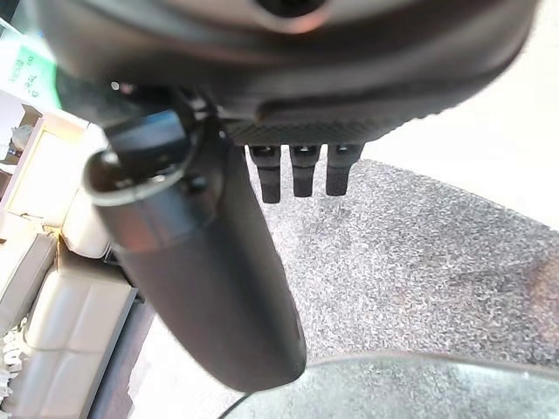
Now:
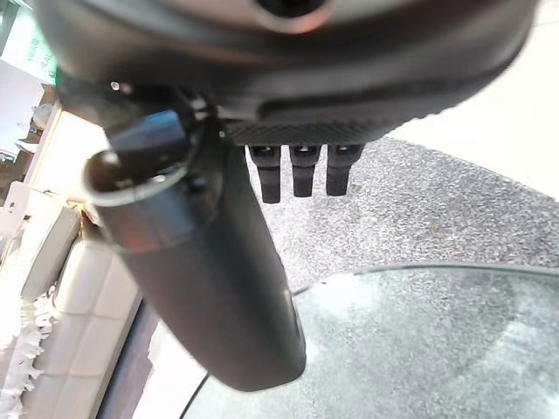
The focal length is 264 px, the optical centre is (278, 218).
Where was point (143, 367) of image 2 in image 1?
[123, 404]
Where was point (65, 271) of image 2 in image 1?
[38, 302]
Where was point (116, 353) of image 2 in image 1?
[93, 391]
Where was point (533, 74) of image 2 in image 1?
[517, 101]
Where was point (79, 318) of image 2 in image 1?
[52, 353]
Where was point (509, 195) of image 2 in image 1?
[502, 222]
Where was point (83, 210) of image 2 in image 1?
[61, 235]
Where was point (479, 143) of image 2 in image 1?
[468, 169]
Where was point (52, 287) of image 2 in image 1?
[24, 319]
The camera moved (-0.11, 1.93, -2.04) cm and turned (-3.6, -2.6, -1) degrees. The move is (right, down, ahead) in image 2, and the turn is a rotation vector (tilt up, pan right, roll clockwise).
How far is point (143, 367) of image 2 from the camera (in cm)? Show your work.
Same point in image 1: (123, 404)
Lens distortion: small
Corrected for the turn = (123, 404) rotated by (3.6, 2.6, 1) degrees = (142, 374)
Parallax in y = 374 - 367 = 7 px, too small to triangulate
Depth by eye ~ 95.3 cm
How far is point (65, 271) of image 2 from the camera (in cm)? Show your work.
Same point in image 1: (38, 302)
Lens distortion: small
Corrected for the turn = (38, 302) rotated by (3.6, 2.6, 1) degrees = (62, 277)
Parallax in y = 277 - 271 = 6 px, too small to triangulate
Depth by eye ~ 94.4 cm
